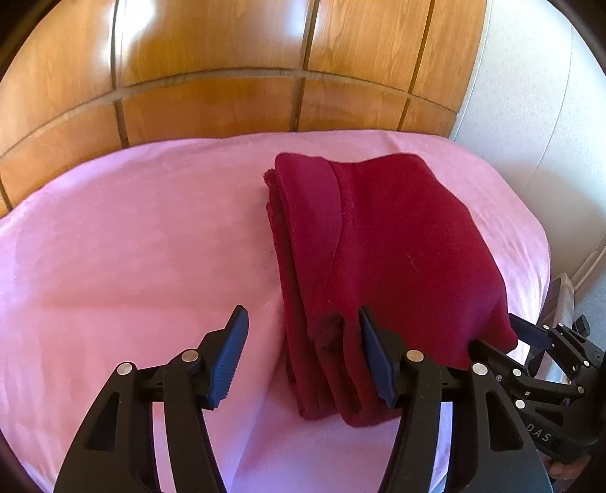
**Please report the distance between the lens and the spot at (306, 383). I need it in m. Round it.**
Approximately 0.12 m.

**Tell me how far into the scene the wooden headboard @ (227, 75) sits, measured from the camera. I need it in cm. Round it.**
Approximately 34 cm.

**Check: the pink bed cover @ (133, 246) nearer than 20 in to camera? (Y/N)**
Y.

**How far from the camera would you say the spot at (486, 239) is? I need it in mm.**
Approximately 314 mm.

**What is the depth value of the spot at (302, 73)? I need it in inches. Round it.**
Approximately 16 in.

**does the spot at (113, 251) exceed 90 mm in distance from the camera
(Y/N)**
Y.

